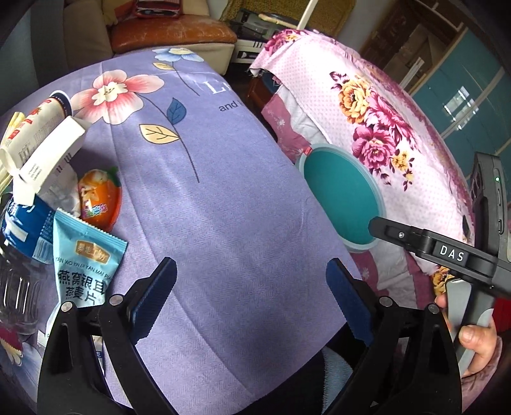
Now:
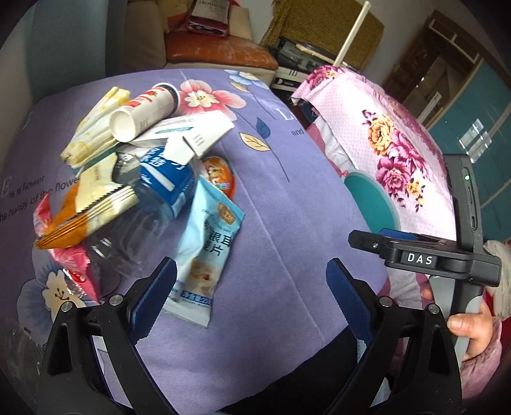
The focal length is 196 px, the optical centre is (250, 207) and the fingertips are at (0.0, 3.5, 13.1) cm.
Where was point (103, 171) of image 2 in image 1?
out of view
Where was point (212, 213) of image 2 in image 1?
[69, 258]
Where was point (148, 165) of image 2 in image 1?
[7, 214]
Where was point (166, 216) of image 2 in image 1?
[32, 269]
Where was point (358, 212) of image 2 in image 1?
[317, 207]
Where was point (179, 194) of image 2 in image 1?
[37, 240]
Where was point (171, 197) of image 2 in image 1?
[26, 248]
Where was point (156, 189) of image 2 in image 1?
[13, 241]
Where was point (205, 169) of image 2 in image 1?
[77, 192]
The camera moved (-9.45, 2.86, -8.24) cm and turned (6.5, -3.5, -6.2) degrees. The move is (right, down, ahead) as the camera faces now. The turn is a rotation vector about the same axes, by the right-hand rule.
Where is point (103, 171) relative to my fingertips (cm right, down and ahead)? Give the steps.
In image 1: out of view, so can't triangulate
Estimated depth ≈ 13.1 cm
Right of the camera ≈ -12.5 cm
Down from the camera ≈ -3.1 cm
From the fingertips = (right, down, depth) - fingertips = (-12.5, -3.1, 13.1) - (0.0, 3.5, 13.1) = (-12.5, -6.6, 0.0) cm
Between the fingers? no
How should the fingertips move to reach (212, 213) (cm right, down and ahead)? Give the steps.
In image 1: (69, 258)
Lens distortion: too large to triangulate
Estimated depth ≈ 17.7 cm
Right of the camera = (x - centre x) · depth / focal length = (212 - 250) · 17.7 / 196 = -3.4 cm
Down from the camera = (y - centre y) · depth / focal length = (213 - 207) · 17.7 / 196 = 0.5 cm
From the fingertips = (right, down, depth) - fingertips = (-3.4, 0.5, 17.7) - (0.0, 3.5, 13.1) = (-3.4, -3.0, 4.6) cm
Between the fingers? no
